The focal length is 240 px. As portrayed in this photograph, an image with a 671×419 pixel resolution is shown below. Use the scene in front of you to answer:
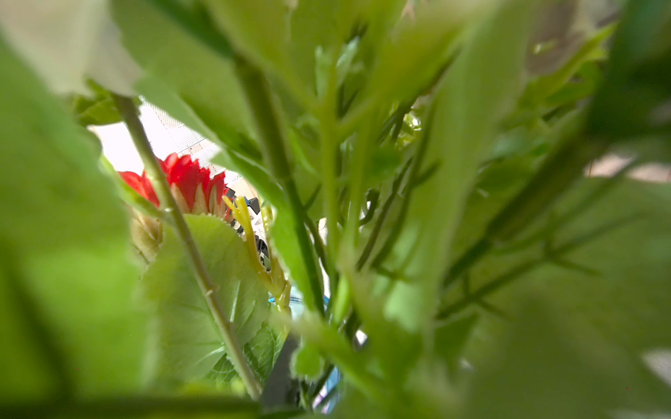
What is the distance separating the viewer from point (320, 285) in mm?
89

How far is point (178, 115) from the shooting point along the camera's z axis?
0.074 meters

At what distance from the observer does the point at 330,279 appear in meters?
0.085

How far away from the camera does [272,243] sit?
89 mm

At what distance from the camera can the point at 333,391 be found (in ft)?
0.235

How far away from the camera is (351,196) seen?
73mm

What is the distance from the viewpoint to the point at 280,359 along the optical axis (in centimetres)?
8.9
